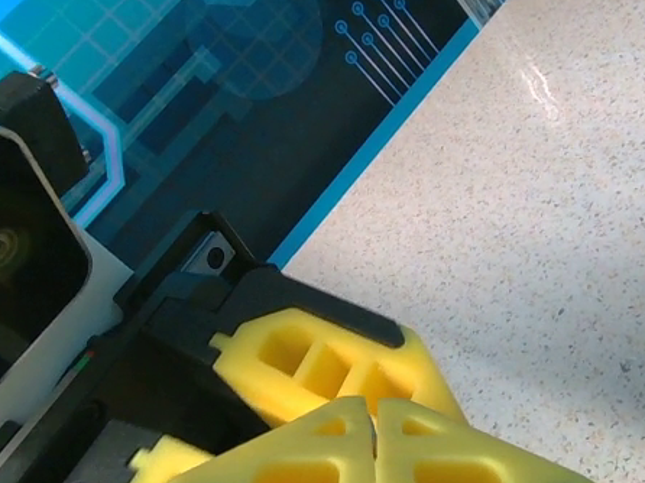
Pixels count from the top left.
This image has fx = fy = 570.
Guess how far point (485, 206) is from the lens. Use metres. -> 0.512 m
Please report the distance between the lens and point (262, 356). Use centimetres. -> 12.1 cm
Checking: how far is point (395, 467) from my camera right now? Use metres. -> 0.069 m
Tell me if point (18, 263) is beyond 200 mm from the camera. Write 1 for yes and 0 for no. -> 0
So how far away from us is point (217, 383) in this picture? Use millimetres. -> 126 mm
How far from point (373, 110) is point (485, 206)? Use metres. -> 0.351 m
